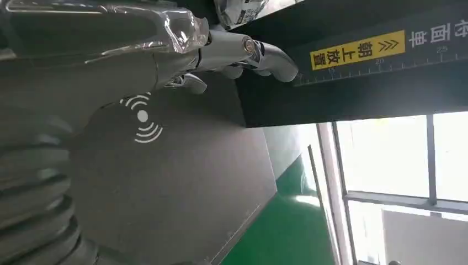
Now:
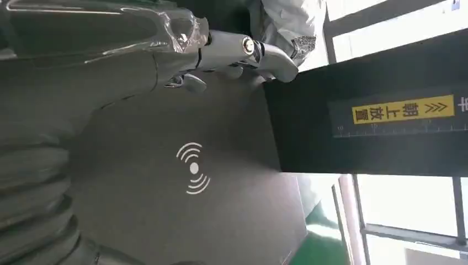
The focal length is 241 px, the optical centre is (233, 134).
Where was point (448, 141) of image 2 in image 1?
[399, 80]
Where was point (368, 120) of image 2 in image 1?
[325, 64]
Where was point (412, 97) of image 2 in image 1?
[366, 36]
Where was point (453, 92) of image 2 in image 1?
[403, 27]
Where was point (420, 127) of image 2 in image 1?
[374, 68]
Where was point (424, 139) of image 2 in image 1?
[378, 79]
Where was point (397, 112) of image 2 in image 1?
[352, 54]
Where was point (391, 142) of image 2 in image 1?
[348, 85]
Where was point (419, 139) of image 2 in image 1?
[373, 80]
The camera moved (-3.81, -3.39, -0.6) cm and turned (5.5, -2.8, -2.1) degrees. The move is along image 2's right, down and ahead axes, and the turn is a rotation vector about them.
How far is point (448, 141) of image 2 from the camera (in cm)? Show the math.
Match in image 1: (399, 80)
Lens distortion: small
With the camera's turn undone = (399, 80) rotated by (-5.5, 2.8, 2.1) degrees = (416, 109)
Shift in x = 416 − 448 = -32 px
Pixels from centre = 416 − 233 = 183 px
Depth = (focal length × move right − pixels from centre × move ahead) ÷ shift = (241 × (-3.81) − 183 × (-0.6)) ÷ (-32) = (-918.21 − (-109.8)) ÷ (-32) = -808.41 ÷ (-32) = 25.3 cm
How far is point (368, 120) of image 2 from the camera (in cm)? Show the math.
Match in image 1: (325, 64)
Lens distortion: small
With the camera's turn undone = (325, 64) rotated by (-5.5, 2.8, 2.1) degrees = (339, 91)
Shift in x = 339 − 368 = -29 px
Pixels from centre = 339 − 233 = 106 px
Depth = (focal length × move right − pixels from centre × move ahead) ÷ shift = (241 × (-3.81) − 106 × (-0.6)) ÷ (-29) = (-918.21 − (-63.6)) ÷ (-29) = -854.61 ÷ (-29) = 29.5 cm
